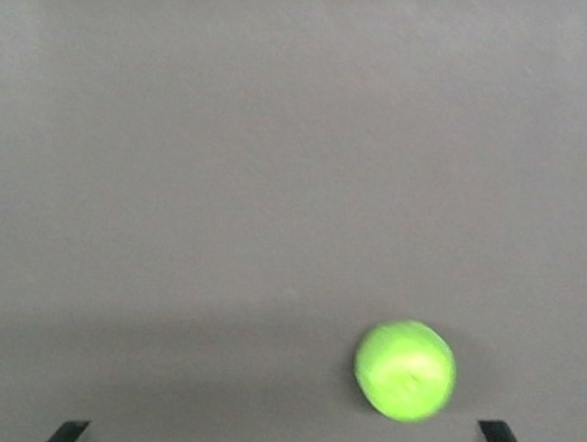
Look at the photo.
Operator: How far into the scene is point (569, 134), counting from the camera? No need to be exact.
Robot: Close to 20 inches.
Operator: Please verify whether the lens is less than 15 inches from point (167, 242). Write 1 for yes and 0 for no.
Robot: 0
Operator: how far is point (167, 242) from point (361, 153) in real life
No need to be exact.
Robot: Around 7 inches, point to point.
